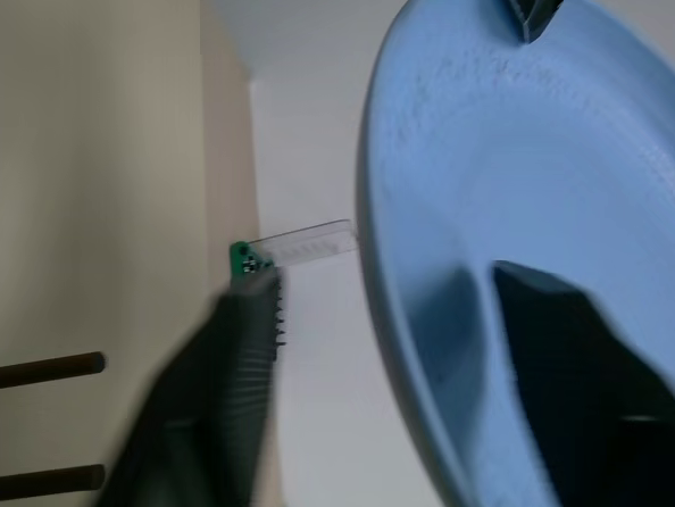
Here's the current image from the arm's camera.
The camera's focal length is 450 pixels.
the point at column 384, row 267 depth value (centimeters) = 7.4
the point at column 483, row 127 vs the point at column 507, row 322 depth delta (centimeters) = 4.8
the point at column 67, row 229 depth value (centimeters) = 27.7
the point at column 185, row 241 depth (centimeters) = 44.3
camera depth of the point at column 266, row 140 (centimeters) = 75.2
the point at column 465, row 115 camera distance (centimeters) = 13.4
